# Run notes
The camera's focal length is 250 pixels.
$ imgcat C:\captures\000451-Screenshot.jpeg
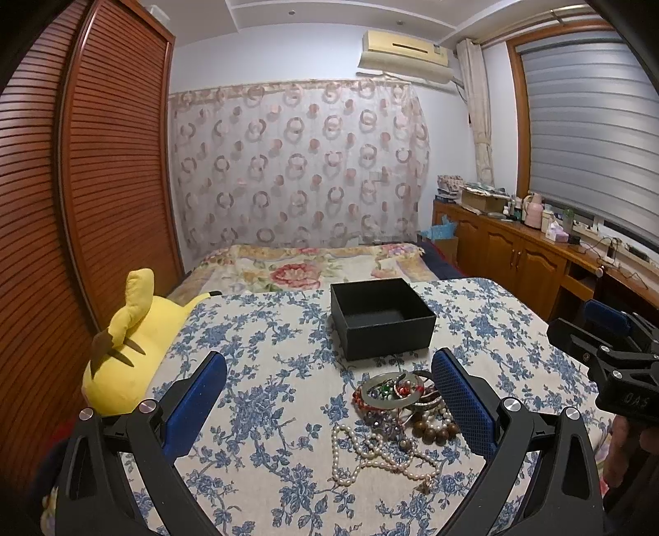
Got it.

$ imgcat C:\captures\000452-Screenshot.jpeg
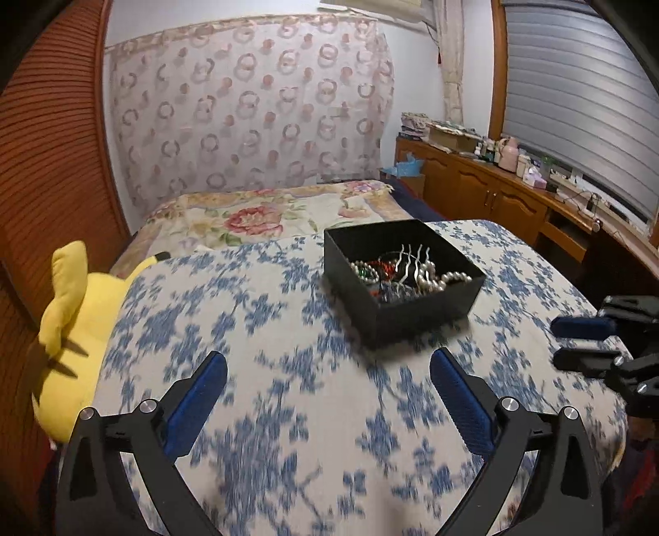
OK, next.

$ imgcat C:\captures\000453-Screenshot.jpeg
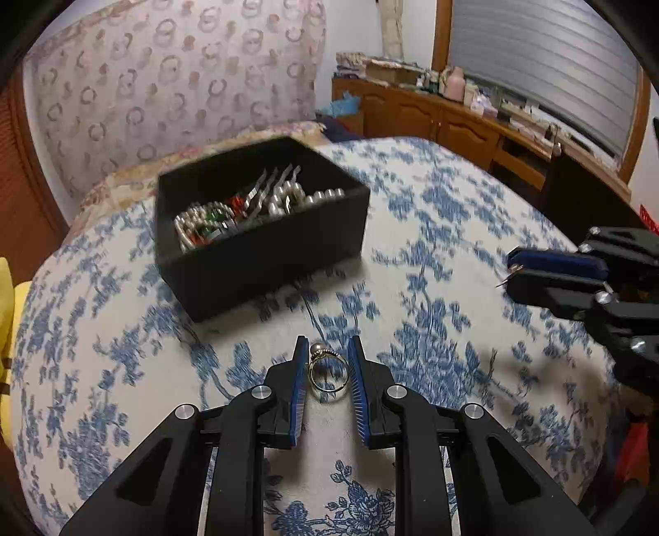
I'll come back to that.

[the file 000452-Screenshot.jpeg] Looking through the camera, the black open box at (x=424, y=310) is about 0.7 ft away.
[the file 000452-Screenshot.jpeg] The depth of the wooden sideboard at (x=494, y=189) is 4.0 ft.
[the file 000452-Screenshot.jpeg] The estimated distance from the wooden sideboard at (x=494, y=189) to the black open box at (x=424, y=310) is 4.9 ft.
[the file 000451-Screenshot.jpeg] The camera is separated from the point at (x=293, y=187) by 6.8 ft.
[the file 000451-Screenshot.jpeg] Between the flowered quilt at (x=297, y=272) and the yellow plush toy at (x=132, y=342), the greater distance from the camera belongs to the flowered quilt.
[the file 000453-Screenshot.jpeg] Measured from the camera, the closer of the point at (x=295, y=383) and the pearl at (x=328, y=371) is the point at (x=295, y=383).
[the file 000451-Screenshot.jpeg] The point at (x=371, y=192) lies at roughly 7.1 ft from the camera.
